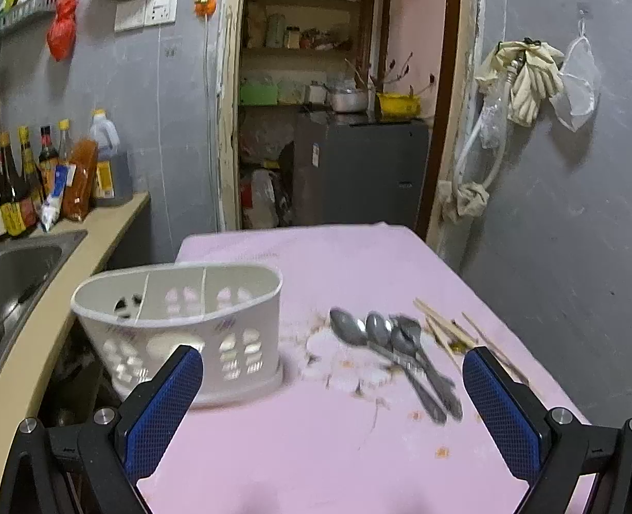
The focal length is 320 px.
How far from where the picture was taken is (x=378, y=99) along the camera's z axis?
1.375 meters

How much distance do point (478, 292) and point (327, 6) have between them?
1.971 metres

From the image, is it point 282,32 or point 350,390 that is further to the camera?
point 282,32

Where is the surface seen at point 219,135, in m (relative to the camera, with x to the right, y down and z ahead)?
(-0.257, -0.318, 0.768)

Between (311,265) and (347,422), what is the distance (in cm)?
27.3

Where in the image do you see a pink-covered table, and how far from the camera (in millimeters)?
[313, 466], 233 millimeters

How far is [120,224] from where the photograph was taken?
0.610 meters

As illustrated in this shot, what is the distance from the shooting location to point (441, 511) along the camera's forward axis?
0.610 ft

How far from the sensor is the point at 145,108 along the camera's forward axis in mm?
673

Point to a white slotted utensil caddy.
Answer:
[184, 312]

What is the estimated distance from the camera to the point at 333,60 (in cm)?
185.5

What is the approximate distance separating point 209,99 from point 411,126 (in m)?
0.889

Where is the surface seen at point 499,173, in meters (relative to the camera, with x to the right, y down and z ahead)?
(0.590, -0.271, 0.875)

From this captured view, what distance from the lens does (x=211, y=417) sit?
272 mm

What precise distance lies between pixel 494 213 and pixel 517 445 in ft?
3.416

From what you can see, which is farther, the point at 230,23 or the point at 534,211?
the point at 534,211

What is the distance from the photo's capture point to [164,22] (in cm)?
56.6

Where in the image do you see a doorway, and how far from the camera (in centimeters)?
[338,106], 144.2 centimeters

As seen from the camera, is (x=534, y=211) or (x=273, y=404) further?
(x=534, y=211)

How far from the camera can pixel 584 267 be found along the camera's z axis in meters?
0.583
